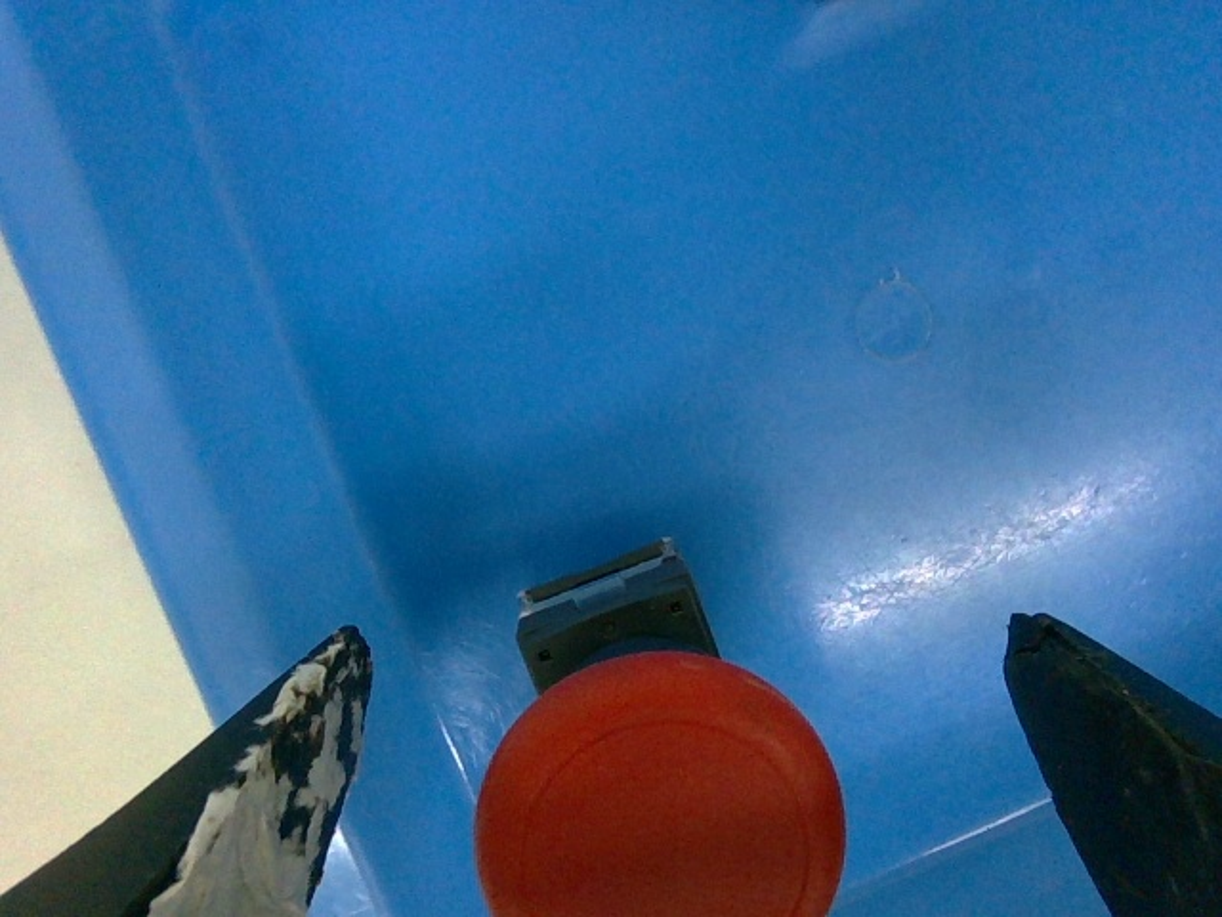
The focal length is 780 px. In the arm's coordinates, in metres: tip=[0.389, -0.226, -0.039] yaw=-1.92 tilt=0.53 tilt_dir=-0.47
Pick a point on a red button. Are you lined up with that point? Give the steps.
Red button: pixel (659, 784)
Spot straight below the gripper: (695, 653)
Error right in the picture ≈ -0.008 m
Error up in the picture ≈ -0.008 m
Picture right, in the arm's axes = (cos(yaw), sin(yaw)) = (cos(-1.92), sin(-1.92)) = (-0.342, -0.940)
Picture up, in the arm's axes = (-sin(yaw), cos(yaw)) = (0.940, -0.342)
Move = error right * picture right + error up * picture up = -0.008 * (-0.342, -0.940) + (-0.008) * (0.940, -0.342) = (-0.005, 0.010) m
Target = tip + move = (0.389, -0.226) + (-0.005, 0.010) = (0.384, -0.216) m
Length of the move = sqrt((-0.005)^2 + 0.010^2) = 0.011 m
Lined up (within 0.02 m)? 0.011 < 0.02, so yes
